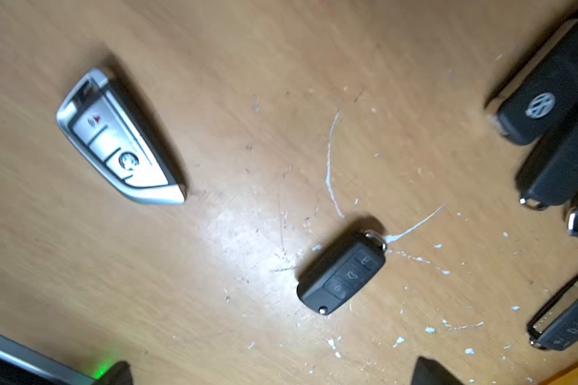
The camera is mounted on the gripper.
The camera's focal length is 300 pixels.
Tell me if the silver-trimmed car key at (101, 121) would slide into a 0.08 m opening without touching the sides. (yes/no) yes
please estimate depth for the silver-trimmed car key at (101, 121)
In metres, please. 0.157
